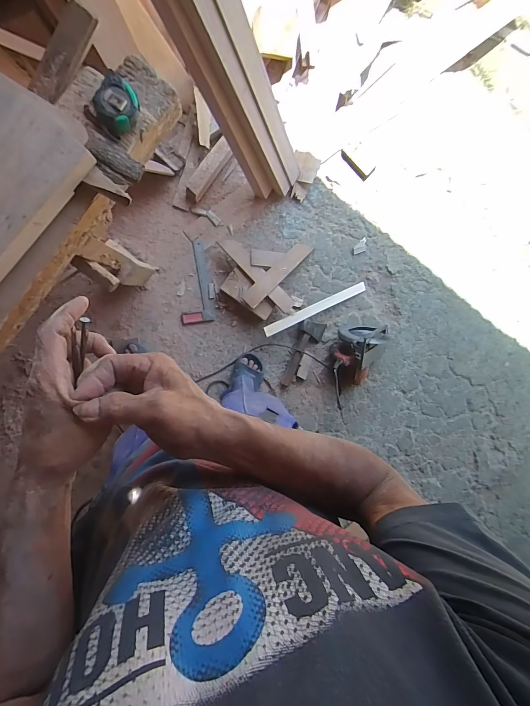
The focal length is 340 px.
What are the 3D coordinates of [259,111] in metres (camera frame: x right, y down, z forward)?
(-0.016, -0.672, 0.951)

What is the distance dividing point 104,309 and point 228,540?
1.155 meters

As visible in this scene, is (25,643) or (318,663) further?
(25,643)

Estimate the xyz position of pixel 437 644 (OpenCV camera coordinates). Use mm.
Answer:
(94, 160, 187)

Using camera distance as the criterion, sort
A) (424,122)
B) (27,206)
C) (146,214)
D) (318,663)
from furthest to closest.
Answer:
(424,122) > (146,214) > (27,206) > (318,663)

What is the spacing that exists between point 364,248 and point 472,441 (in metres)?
0.976

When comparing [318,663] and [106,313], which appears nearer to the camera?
[318,663]

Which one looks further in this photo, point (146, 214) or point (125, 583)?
point (146, 214)

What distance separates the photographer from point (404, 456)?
4.883 ft

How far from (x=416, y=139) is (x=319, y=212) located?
0.475m

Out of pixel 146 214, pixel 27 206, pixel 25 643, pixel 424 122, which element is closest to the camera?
pixel 25 643

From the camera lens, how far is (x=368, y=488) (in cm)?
36.4

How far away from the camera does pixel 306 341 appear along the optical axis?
1.330 metres

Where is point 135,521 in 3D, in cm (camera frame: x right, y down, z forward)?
(-13.1, 17.1, 34.7)

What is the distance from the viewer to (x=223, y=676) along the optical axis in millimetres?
180

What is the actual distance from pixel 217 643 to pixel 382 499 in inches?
8.49

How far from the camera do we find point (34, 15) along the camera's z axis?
2.766ft

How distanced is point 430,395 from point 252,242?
0.989 metres

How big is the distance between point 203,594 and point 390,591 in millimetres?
124

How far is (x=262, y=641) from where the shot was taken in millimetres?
190

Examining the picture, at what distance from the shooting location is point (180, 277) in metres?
1.287

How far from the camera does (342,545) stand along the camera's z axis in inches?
10.16

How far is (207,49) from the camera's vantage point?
2.555 ft
